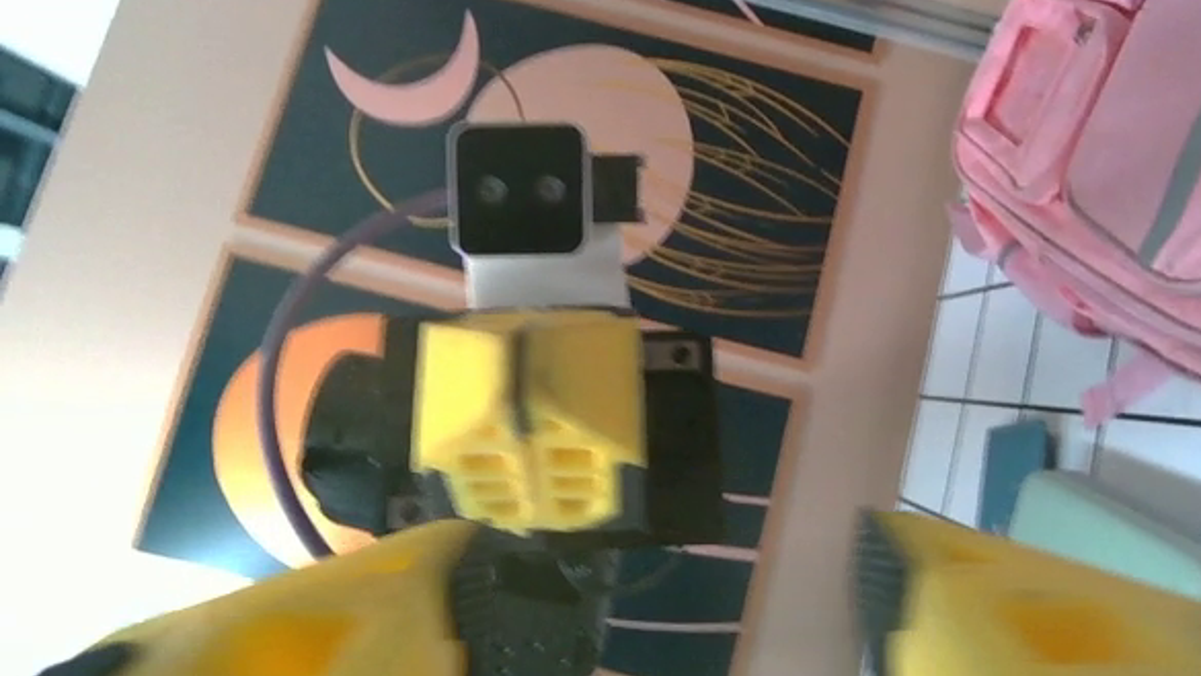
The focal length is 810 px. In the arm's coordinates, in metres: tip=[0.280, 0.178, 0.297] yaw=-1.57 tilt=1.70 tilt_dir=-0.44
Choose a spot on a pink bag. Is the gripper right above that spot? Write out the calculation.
Pink bag: pixel (1181, 44)
Going straight down, the gripper lands: right of the image
Error right in the image ≈ 0.186 m (measured parallel to the ground, though from here the point appears left of the landing spot)
Error up in the image ≈ 0.269 m
Image right, in the arm's axes = (cos(yaw), sin(yaw)) = (cos(-1.57), sin(-1.57)) = (0.001, -1.000)
Image up, in the arm's axes = (-sin(yaw), cos(yaw)) = (1.000, 0.001)
Move = error right * image right + error up * image up = 0.186 * (0.001, -1.000) + 0.269 * (1.000, 0.001) = (0.269, -0.186) m
Goal = tip + move = (0.280, 0.178) + (0.269, -0.186) = (0.549, -0.008) m
Length of the move = sqrt(0.269^2 + (-0.186)^2) = 0.327 m
Lined up (within 0.02 m)? 0.327 >= 0.02, so no
